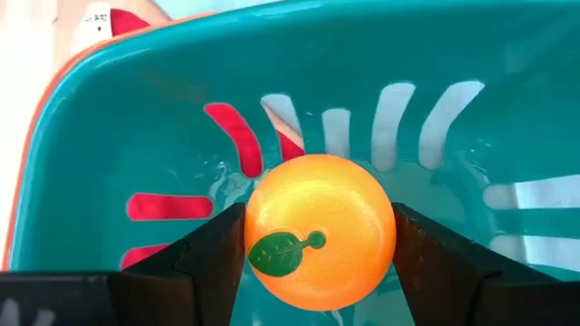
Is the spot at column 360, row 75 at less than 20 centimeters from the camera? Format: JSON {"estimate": true}
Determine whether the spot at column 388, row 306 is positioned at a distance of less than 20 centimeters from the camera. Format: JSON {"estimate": true}
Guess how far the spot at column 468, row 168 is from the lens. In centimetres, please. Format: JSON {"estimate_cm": 16.0}
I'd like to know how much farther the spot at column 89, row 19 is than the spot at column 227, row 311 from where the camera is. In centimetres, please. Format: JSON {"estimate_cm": 12.9}
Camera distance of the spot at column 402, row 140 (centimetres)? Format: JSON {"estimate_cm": 16.2}
